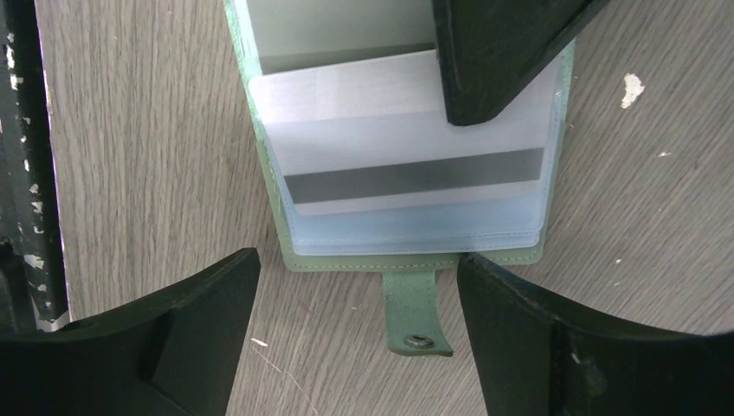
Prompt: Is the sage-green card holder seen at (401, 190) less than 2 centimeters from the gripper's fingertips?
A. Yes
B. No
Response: B

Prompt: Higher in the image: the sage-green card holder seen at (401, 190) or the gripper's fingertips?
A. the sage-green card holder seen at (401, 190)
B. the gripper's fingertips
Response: A

